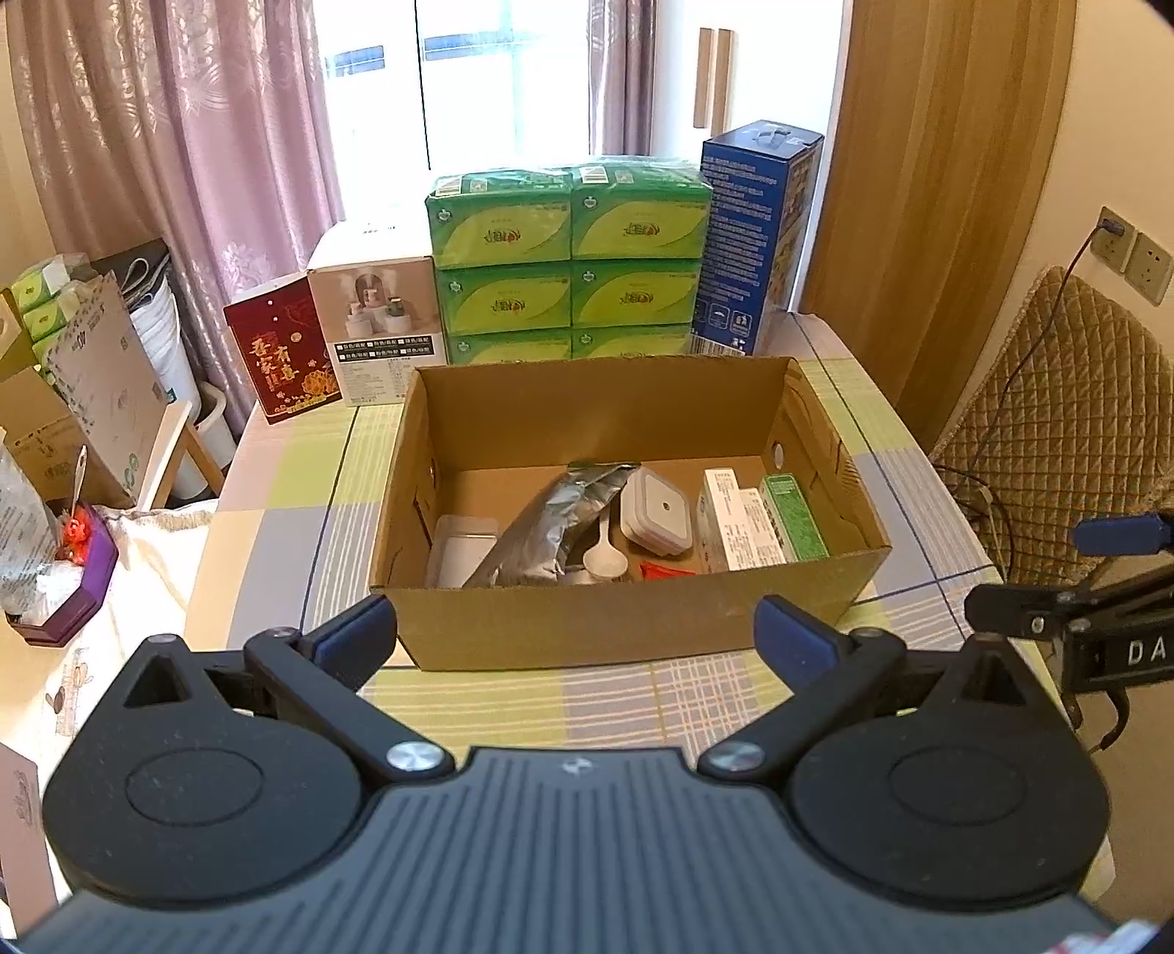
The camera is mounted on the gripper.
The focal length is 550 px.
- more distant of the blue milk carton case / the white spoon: The blue milk carton case
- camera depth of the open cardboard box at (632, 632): 35.6 cm
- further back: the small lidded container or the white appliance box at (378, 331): The white appliance box
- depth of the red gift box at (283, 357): 52.4 cm
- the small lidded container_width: 7.0 cm
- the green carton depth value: 42.4 cm
